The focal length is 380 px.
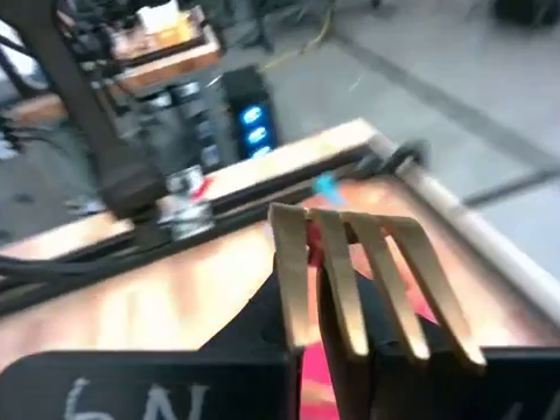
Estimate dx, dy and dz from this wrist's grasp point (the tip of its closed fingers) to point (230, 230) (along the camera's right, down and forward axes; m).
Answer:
(-0.086, 0.013, 0.467)

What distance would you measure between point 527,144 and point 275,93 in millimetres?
1884

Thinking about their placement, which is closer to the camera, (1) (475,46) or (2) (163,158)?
(2) (163,158)

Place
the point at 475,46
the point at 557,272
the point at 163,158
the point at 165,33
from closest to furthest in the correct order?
the point at 557,272
the point at 165,33
the point at 163,158
the point at 475,46

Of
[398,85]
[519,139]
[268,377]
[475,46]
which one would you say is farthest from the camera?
[475,46]

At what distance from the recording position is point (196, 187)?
614 mm

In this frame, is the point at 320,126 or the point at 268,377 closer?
the point at 268,377

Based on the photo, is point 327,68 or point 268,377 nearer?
point 268,377

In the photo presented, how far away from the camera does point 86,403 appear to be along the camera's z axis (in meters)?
0.035

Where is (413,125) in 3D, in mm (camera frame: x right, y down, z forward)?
(805, -511, 2282)

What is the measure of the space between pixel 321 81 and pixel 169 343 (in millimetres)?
2984

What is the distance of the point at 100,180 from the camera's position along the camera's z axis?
1.526 ft

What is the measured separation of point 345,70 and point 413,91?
777mm

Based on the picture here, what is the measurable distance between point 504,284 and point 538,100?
7.537 ft

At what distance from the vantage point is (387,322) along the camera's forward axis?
0.068 m

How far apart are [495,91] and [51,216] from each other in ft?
9.362

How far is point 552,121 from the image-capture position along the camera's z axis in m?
1.997

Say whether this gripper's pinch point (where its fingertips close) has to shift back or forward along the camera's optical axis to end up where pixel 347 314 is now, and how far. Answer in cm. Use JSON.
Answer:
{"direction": "back", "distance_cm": 3.6}

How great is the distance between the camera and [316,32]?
4.086 meters

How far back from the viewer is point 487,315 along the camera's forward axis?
0.382m

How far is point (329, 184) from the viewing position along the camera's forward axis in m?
0.495

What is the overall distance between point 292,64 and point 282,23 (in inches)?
53.09

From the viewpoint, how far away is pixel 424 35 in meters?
3.400

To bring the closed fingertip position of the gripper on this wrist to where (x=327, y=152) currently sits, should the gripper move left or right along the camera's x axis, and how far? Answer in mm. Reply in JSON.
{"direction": "right", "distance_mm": 74}

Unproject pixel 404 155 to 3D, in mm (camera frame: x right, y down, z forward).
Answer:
(188, -82, 572)

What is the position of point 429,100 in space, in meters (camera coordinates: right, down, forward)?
(0.977, -0.712, 2.461)

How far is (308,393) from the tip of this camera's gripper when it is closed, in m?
0.250
